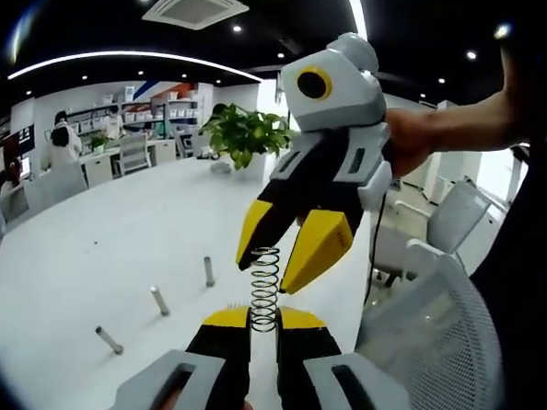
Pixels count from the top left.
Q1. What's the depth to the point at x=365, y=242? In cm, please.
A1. 46.9

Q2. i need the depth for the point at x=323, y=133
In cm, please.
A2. 15.2

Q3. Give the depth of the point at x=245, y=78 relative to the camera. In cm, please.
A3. 552.0

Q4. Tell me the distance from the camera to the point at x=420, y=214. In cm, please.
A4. 107.0

